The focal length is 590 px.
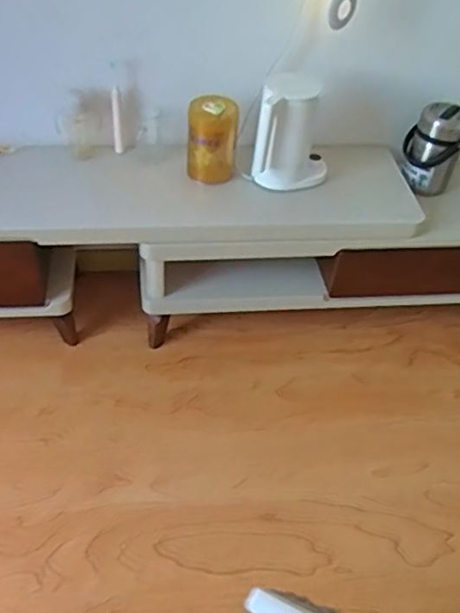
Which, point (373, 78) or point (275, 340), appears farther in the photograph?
point (275, 340)

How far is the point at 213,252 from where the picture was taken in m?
1.566

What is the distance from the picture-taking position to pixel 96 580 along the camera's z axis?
125.6 centimetres

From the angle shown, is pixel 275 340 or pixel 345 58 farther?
pixel 275 340

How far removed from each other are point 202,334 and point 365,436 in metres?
0.580

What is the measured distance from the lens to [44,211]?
165.9cm

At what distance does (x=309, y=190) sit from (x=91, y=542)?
42.21 inches

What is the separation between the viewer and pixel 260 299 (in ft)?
5.569

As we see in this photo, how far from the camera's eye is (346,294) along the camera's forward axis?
5.671 feet

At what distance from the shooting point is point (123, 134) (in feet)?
5.524

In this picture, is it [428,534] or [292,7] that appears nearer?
[428,534]

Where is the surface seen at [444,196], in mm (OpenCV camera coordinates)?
(617, -306, 1773)

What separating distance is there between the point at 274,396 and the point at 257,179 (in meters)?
0.601

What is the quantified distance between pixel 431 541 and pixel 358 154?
1060mm

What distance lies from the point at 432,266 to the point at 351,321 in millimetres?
326

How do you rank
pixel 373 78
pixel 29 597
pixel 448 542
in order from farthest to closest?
1. pixel 373 78
2. pixel 448 542
3. pixel 29 597

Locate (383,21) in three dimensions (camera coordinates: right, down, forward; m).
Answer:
(0.351, -0.649, 1.472)

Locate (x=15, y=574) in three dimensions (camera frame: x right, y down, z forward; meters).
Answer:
(-0.488, 0.612, 1.255)

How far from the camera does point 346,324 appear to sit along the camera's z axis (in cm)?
191.5

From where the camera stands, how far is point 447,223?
68.40 inches

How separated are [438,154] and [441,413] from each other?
71.4 cm

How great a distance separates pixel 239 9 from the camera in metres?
1.580

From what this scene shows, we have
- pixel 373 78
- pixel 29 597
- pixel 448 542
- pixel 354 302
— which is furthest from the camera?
pixel 354 302
